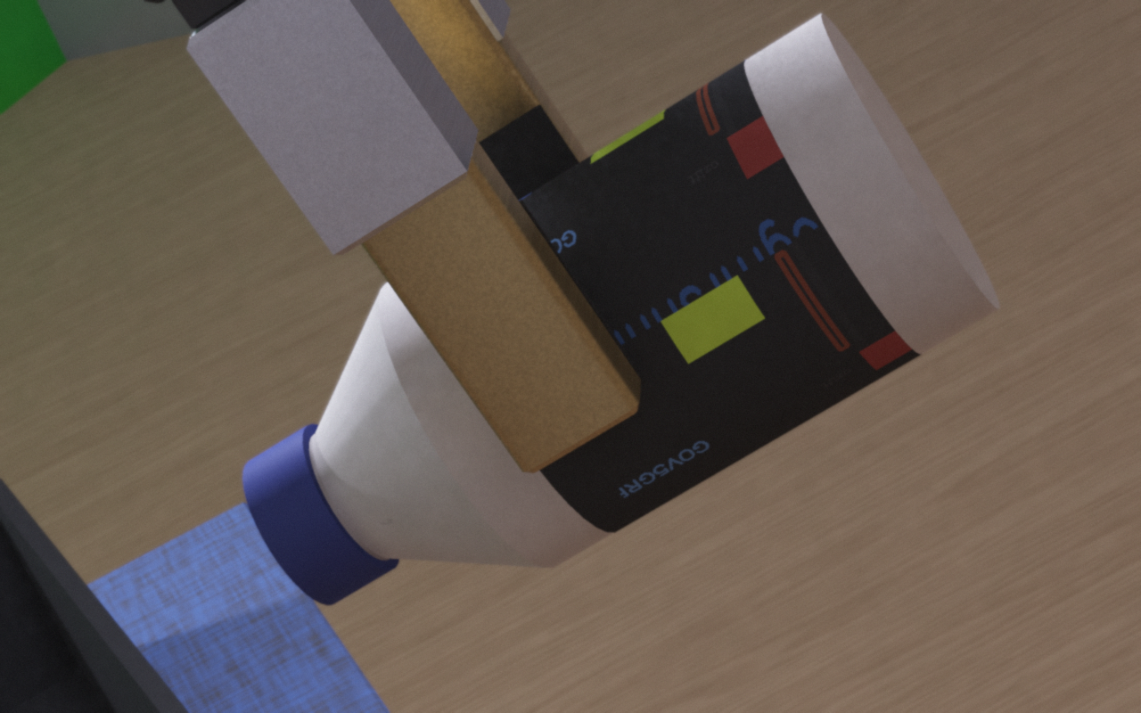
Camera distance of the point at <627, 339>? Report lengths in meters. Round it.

Approx. 0.4 meters

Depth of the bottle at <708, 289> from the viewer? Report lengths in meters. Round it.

Approx. 0.4 meters

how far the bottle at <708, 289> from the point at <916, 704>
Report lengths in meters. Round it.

Approx. 1.8 meters

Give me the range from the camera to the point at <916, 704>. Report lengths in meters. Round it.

Approx. 2.2 meters

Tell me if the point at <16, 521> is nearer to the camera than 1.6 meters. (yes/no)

Yes

